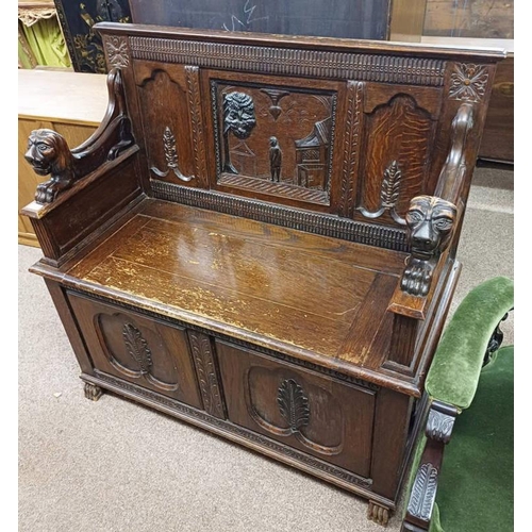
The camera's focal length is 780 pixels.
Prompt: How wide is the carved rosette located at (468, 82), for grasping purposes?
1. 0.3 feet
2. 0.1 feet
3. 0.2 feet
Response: 1

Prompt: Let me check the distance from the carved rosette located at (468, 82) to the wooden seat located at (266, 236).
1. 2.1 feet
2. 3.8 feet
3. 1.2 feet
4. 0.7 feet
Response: 1

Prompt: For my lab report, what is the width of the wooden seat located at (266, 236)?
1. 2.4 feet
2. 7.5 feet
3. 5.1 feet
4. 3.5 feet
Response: 4

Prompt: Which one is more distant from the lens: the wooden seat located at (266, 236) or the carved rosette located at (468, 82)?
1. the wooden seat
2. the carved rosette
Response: 1

